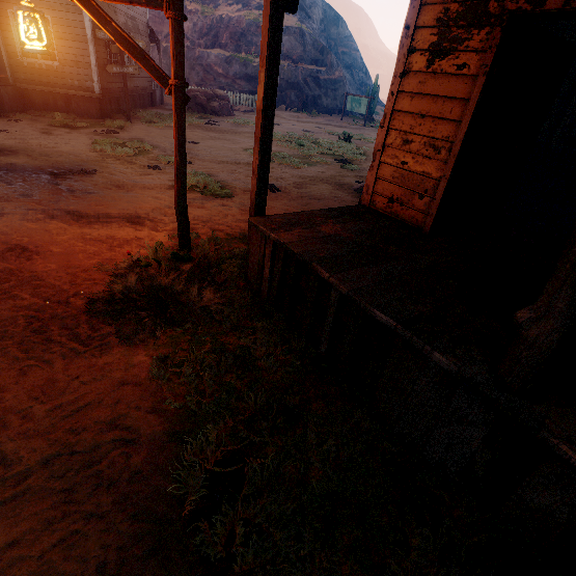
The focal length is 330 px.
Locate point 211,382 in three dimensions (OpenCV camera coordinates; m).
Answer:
(-0.68, 0.83, 2.95)

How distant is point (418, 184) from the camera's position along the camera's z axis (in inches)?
165

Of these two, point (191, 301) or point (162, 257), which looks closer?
point (191, 301)

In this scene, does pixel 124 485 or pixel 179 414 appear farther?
pixel 179 414

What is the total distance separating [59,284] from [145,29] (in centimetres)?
2052

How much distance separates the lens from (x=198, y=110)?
20.0 m

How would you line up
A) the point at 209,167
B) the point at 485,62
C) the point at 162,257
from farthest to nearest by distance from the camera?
the point at 209,167 → the point at 162,257 → the point at 485,62

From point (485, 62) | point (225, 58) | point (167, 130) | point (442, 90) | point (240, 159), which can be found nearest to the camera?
point (485, 62)

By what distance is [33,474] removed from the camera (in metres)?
2.23

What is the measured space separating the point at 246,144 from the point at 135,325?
39.8 ft

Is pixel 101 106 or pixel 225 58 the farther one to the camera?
pixel 225 58

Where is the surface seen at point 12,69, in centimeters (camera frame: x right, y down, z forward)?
(-1061, -846, 1258)

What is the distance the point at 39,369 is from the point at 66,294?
1202mm

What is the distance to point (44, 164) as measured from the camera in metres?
7.97

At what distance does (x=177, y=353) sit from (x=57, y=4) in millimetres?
15481

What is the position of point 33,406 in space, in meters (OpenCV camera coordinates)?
(-2.00, 0.93, 2.62)

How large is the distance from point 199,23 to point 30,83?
25056mm

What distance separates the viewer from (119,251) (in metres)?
4.88

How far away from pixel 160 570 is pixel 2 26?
17851 mm

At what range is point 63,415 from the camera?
2609 mm

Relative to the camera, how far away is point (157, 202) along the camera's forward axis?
6760mm

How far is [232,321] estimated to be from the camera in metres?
3.75

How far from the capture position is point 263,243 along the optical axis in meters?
3.94
